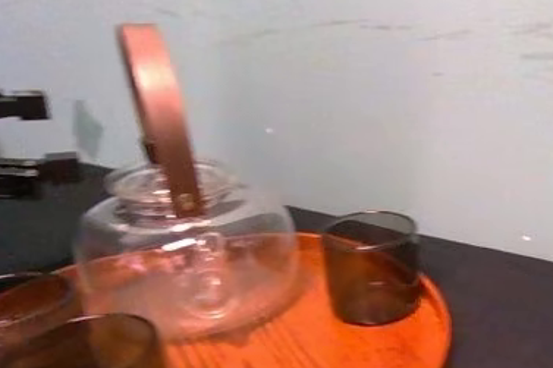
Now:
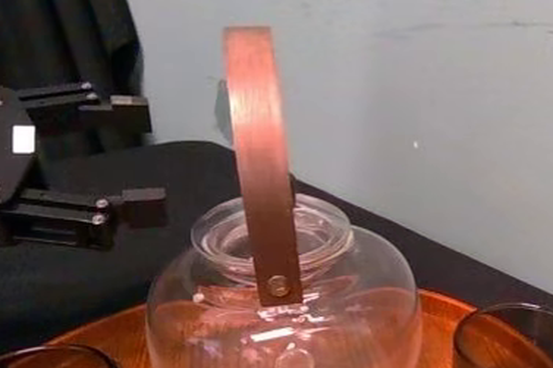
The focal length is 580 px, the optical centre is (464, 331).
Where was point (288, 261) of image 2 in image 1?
[193, 184]
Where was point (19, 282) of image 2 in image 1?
out of view
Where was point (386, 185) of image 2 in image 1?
[250, 170]
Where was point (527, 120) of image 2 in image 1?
[355, 96]
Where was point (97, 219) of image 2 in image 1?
[30, 173]
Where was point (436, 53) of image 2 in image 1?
[275, 52]
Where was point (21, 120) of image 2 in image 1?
out of view
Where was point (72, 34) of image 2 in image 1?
out of view
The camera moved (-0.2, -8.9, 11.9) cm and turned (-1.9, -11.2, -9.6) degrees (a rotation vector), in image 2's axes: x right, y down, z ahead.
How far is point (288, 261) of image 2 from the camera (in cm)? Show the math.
In image 1: (193, 184)
Lens distortion: small
Without the rotation = (193, 184) rotated by (1.9, 11.2, 9.6) degrees = (346, 142)
Disparity in y = 142 − 261 = -119 px
Pixels from centre = 142 − 331 = -189 px
Depth = (focal length × move down − pixels from centre × move ahead) ÷ disparity = (580 × (-8.9) − (-189) × 11.9) ÷ (-119) = (-5162 − (-2249.1)) ÷ (-119) = -2912.9 ÷ (-119) = 24.5 cm
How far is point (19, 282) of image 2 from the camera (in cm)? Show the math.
In image 1: out of view, so can't triangulate
Depth ≈ 43.2 cm
